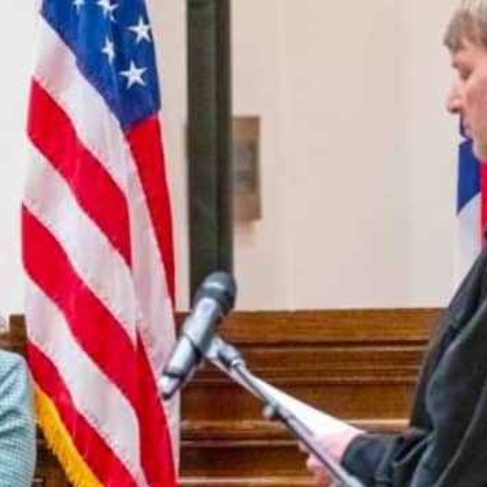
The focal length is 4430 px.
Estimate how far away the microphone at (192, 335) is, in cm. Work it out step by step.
Opposite edges: (227, 271), (169, 399)
Real span across the line of sight ≈ 18.3 cm
Span in pixels = √((227 − 169)² + (399 − 271)²) = 141 px
Distance from the camera = focal length × real span ÷ span in pixels = 4430 × 18.3 ÷ 141 = 575.0 cm
